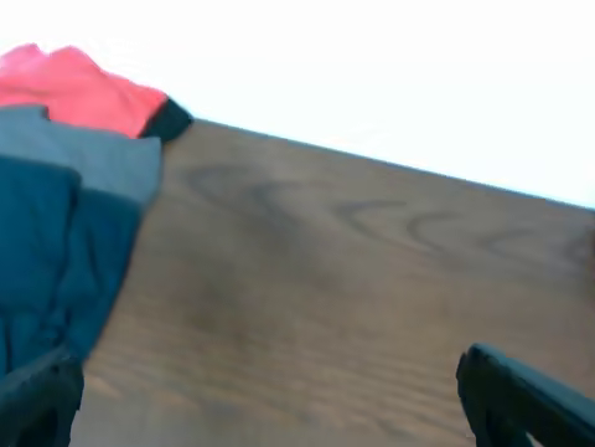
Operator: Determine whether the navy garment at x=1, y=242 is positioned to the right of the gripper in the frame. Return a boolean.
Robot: False
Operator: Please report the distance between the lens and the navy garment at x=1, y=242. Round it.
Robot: Its depth is about 37 cm.
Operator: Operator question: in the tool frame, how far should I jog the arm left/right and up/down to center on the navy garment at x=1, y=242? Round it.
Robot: You'd move 25 cm left and 10 cm down.
